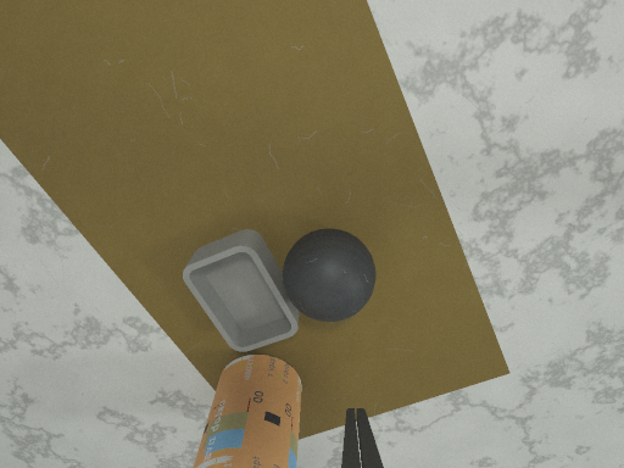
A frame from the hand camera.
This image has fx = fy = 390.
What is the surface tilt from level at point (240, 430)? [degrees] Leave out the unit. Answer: 90
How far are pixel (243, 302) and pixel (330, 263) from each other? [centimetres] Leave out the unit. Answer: 9.6
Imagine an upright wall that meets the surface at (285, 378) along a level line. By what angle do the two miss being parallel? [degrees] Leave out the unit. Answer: 0
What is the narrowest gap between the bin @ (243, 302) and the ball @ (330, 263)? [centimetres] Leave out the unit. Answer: 0.8
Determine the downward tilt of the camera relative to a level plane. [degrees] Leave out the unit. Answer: 63
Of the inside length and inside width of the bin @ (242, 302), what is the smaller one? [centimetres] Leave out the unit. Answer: 4.4
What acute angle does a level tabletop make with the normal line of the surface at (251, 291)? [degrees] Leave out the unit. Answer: 90
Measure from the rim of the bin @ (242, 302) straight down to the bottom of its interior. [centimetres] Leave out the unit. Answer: 1.9
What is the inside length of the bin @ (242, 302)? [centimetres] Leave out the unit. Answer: 6.9
